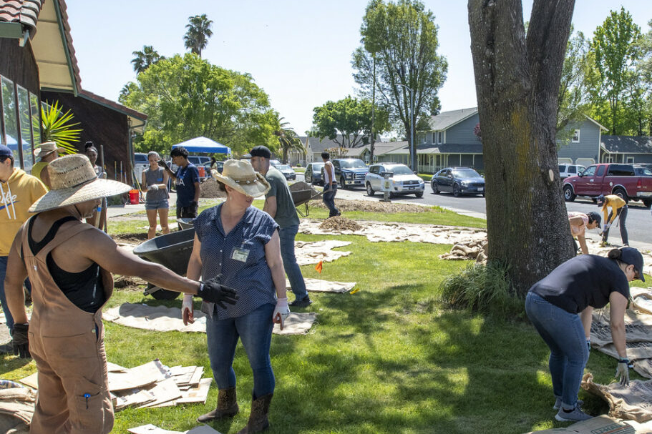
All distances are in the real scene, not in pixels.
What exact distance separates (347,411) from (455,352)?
1689mm

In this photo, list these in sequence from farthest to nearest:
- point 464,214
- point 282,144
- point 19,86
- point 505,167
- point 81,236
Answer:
point 282,144 → point 464,214 → point 19,86 → point 505,167 → point 81,236

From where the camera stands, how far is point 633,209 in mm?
23013

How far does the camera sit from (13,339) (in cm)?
599

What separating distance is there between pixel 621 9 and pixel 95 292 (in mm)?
70703

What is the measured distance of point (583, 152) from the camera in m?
57.5

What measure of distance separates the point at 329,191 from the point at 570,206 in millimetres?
10804

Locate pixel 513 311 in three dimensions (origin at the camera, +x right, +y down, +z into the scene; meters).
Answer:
(2.07, 1.04, 6.89)

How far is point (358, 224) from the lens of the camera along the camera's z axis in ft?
51.5

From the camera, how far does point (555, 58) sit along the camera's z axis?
23.8 ft

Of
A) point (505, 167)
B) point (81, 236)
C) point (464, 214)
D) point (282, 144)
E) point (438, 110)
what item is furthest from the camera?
point (282, 144)

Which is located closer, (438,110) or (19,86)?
(19,86)

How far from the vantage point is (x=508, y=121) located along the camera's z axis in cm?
713

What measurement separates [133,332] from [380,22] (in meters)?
50.2

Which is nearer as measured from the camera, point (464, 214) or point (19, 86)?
point (19, 86)

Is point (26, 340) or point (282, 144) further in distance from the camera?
point (282, 144)

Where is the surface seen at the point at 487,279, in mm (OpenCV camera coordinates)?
(1852, 718, 7190)

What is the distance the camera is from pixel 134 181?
30989 millimetres

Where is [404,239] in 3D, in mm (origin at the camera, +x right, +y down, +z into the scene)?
(1680, 494, 13595)

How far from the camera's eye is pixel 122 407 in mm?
4813

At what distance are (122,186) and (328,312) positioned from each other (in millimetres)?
3975

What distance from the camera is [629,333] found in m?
6.16

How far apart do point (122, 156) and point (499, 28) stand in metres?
23.6
